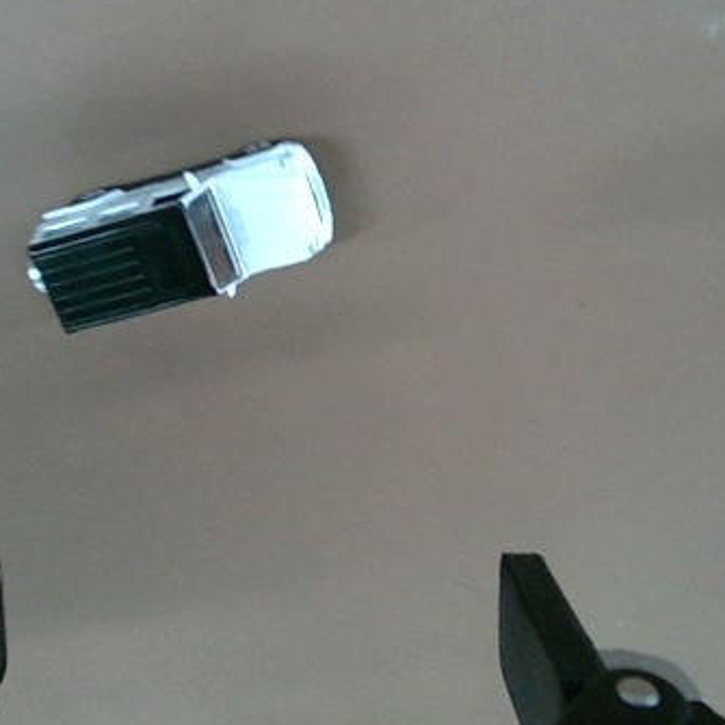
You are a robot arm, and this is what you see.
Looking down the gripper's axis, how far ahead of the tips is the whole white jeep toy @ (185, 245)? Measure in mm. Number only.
183
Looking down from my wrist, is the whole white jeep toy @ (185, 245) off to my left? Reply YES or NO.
YES
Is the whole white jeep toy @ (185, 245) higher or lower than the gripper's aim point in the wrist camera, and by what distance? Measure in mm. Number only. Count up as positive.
+51
